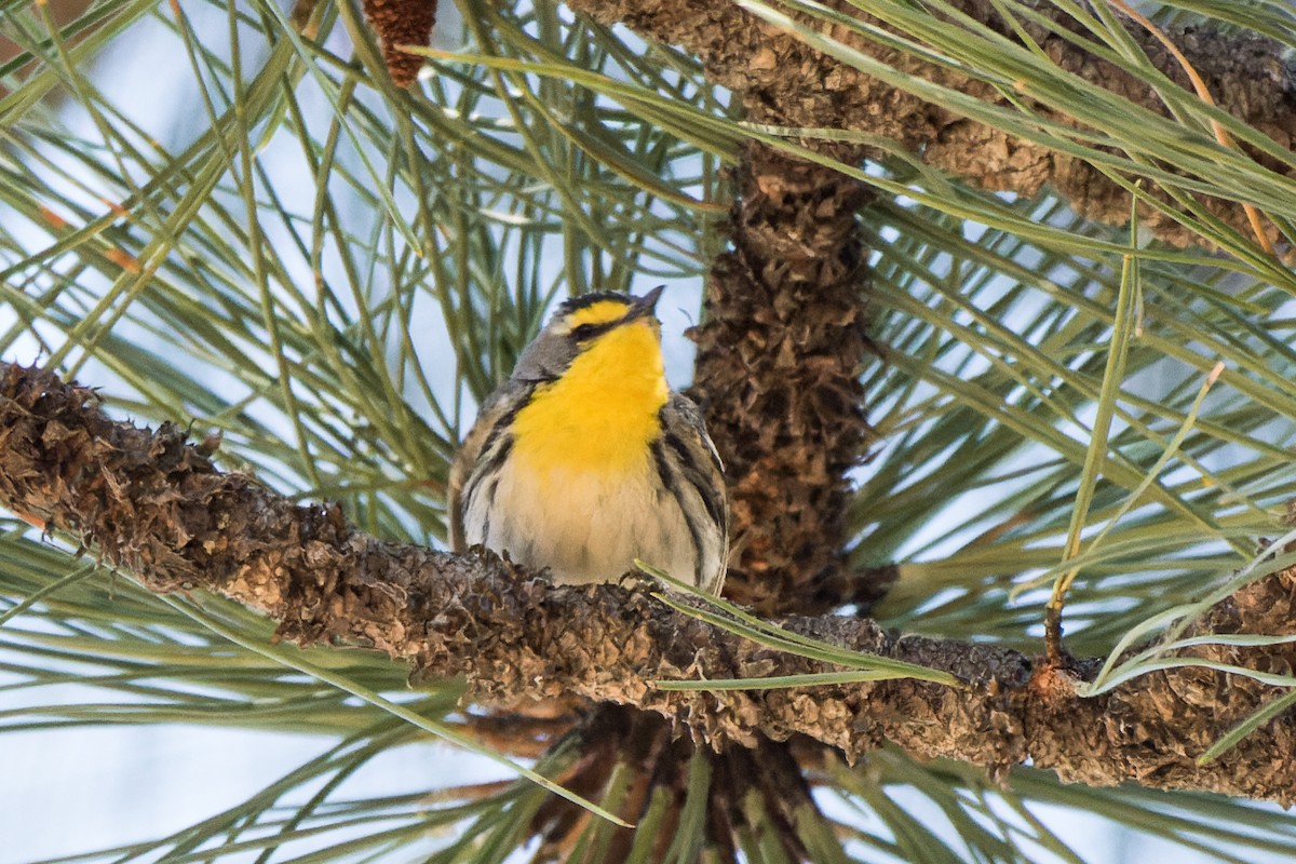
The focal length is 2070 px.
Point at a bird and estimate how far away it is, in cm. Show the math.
Pixel: (592, 457)
Endpoints: (553, 315), (626, 571)
Size in pixels = sqrt((626 - 553)^2 + (571 - 315)^2) = 266 px
Physical size ≈ 5.1 cm
Depth = focal length * physical size / size in pixels = 2070 * 5.1 / 266 = 39.7 cm
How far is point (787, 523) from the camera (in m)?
0.357
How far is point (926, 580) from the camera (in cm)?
37.1
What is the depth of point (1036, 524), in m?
0.383
